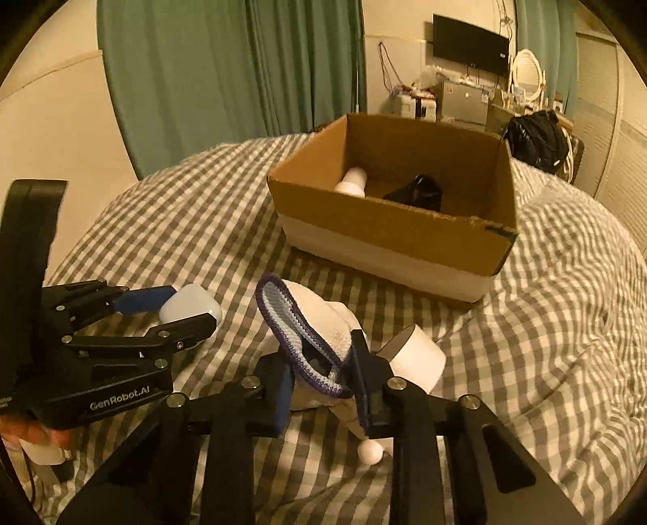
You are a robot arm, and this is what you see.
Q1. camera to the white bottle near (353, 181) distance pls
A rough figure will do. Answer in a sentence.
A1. The white bottle near (353, 181) sits 32 cm from the camera.

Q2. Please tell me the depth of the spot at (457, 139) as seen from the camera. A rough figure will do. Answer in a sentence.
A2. From where the picture was taken, the spot at (457, 139) is about 25 cm away.

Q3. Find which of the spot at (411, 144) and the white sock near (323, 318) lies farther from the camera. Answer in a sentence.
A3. Between the spot at (411, 144) and the white sock near (323, 318), the object deeper in the scene is the spot at (411, 144).

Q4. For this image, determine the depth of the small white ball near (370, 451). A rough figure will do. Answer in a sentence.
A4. Relative to the camera, the small white ball near (370, 451) sits at a depth of 11 cm.

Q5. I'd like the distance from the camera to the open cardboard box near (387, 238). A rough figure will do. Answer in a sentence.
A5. The camera is separated from the open cardboard box near (387, 238) by 19 cm.

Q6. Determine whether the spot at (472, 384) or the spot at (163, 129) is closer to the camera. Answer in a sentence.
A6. Between the spot at (472, 384) and the spot at (163, 129), the one more in the foreground is the spot at (472, 384).

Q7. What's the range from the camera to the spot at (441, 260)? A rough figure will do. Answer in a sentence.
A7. The depth of the spot at (441, 260) is 18 cm.

